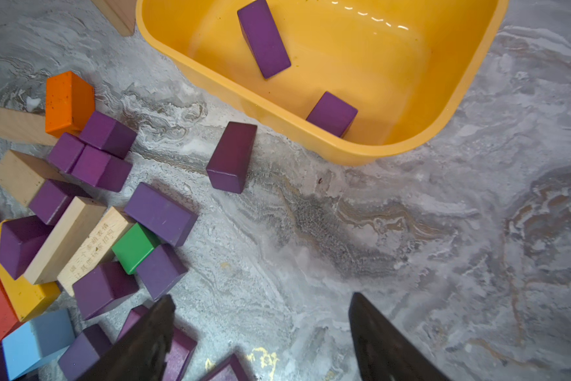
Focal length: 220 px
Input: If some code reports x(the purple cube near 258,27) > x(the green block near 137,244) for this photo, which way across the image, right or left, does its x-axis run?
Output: right
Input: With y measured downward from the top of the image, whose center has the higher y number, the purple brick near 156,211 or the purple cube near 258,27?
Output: the purple brick
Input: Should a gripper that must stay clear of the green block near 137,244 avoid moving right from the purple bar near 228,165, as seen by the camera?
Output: no
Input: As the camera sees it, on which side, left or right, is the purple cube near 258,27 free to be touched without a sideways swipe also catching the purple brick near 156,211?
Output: right
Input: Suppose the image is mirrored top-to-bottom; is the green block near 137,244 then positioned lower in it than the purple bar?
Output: no
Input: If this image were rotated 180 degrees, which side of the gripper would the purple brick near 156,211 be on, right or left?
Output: right
